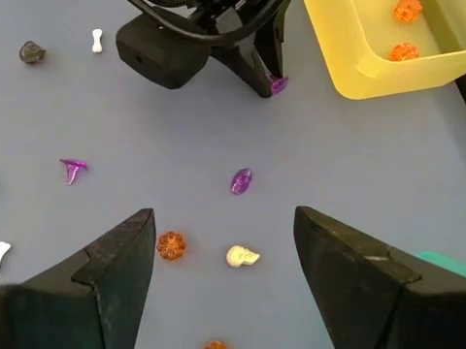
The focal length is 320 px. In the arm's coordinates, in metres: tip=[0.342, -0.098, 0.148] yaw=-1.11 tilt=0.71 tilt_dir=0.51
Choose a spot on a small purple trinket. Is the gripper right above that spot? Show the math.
Small purple trinket: pixel (241, 180)
Spot straight below the gripper: (213, 262)
Offset right in the image ≈ 0.024 m
Offset up in the image ≈ 0.066 m
Image right, in the arm's axes = (cos(yaw), sin(yaw)) = (cos(-1.11), sin(-1.11)) = (0.445, -0.896)
Image up, in the arm's axes = (-sin(yaw), cos(yaw)) = (0.896, 0.445)
Move = offset right × image right + offset up × image up = 0.024 × (0.445, -0.896) + 0.066 × (0.896, 0.445) = (0.070, 0.008) m
New position = tip + move = (0.342, -0.098) + (0.070, 0.008) = (0.412, -0.090) m
Length of the move = √(0.070² + 0.008²) = 0.070 m
Lined up (within 0.02 m)? 0.070 ≥ 0.02, so no
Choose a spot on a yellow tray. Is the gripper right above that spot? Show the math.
Yellow tray: pixel (457, 33)
Spot straight below the gripper: (213, 262)
Offset right in the image ≈ 0.219 m
Offset up in the image ≈ 0.195 m
Image right, in the arm's axes = (cos(yaw), sin(yaw)) = (cos(-1.11), sin(-1.11)) = (0.445, -0.896)
Image up, in the arm's axes = (-sin(yaw), cos(yaw)) = (0.896, 0.445)
Move = offset right × image right + offset up × image up = 0.219 × (0.445, -0.896) + 0.195 × (0.896, 0.445) = (0.272, -0.109) m
New position = tip + move = (0.342, -0.098) + (0.272, -0.109) = (0.614, -0.207) m
Length of the move = √(0.272² + (-0.109)²) = 0.293 m
Lined up (within 0.02 m)? 0.293 ≥ 0.02, so no
